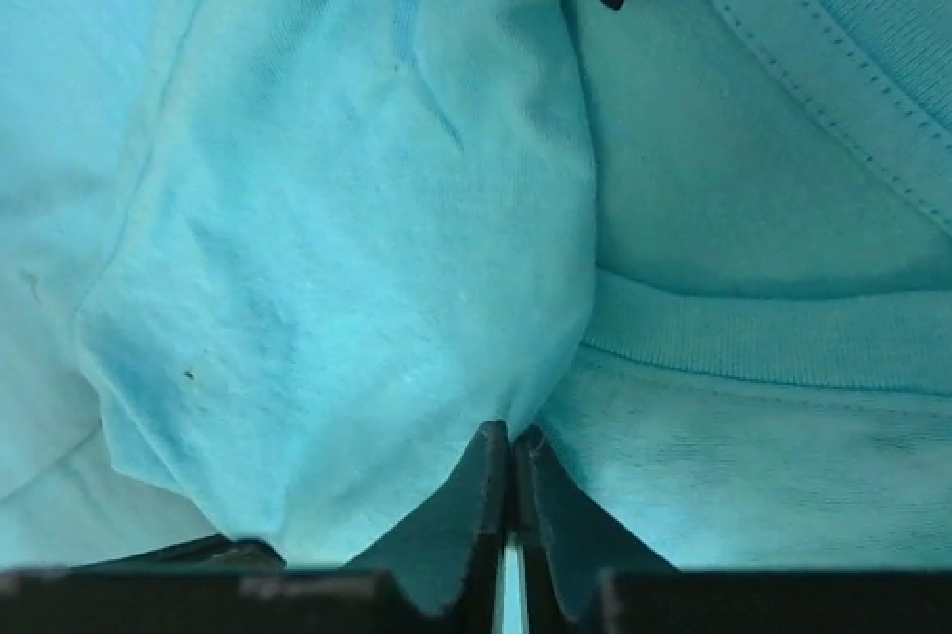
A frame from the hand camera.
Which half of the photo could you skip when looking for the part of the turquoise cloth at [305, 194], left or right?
Right
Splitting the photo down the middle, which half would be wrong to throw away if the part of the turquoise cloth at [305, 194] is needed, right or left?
Left
